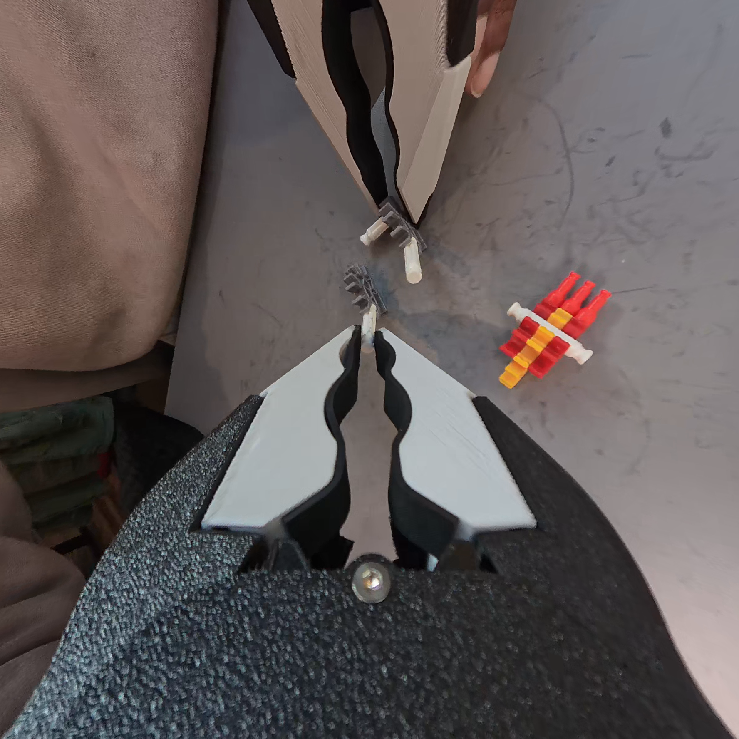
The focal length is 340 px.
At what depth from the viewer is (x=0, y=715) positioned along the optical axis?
153 mm

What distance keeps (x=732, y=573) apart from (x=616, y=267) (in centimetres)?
11.7

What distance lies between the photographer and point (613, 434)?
13.3 cm

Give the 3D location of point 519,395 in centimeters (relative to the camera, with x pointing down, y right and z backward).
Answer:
(1.1, 6.8, -15.1)

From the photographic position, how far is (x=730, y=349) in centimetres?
11.2

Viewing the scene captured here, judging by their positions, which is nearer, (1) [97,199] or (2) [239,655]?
(2) [239,655]

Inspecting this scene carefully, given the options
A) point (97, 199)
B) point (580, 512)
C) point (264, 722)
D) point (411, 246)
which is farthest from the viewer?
point (97, 199)

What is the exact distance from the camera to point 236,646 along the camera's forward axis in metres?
0.046

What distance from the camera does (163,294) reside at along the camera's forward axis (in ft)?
0.902

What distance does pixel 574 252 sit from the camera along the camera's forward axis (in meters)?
0.132

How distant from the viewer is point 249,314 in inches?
9.65

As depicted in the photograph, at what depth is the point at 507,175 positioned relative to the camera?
141mm

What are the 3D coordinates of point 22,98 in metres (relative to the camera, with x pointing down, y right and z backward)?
(-0.148, -0.189, -0.182)

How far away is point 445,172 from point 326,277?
8.5 centimetres

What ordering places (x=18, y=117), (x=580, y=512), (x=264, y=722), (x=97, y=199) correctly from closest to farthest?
(x=264, y=722)
(x=580, y=512)
(x=18, y=117)
(x=97, y=199)

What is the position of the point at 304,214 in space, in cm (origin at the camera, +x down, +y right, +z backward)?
(-9.5, -4.0, -20.4)

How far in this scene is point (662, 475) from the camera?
0.414 feet

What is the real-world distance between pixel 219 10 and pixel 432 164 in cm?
21.7

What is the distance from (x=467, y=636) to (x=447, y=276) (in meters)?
0.143

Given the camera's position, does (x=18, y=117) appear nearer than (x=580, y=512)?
No

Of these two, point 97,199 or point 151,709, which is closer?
point 151,709

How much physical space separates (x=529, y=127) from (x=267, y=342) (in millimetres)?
189

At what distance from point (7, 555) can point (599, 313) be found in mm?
343
